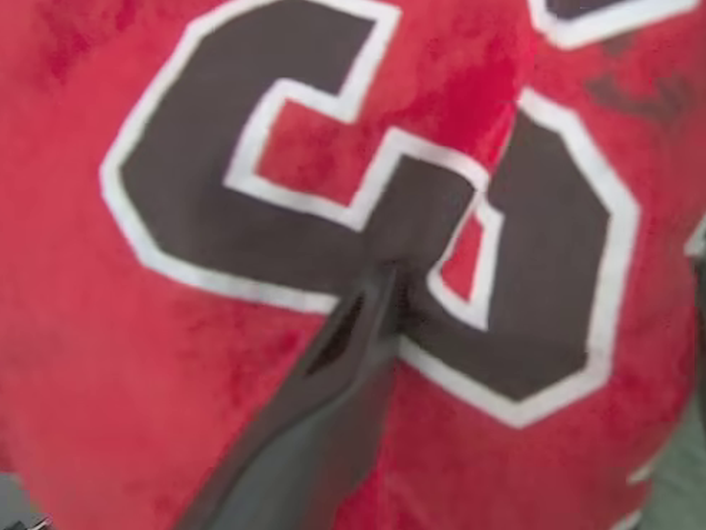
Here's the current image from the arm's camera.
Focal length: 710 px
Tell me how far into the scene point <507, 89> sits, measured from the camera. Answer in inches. Estimated at 3.8in.
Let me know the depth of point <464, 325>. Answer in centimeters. I'd say 9.6cm.
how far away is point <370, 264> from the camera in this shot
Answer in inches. That's 4.2in.
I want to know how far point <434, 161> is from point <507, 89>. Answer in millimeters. Approximately 15mm.
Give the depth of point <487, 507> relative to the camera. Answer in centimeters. Roughly 10.1cm.
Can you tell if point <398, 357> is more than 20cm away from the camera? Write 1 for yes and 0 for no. 0
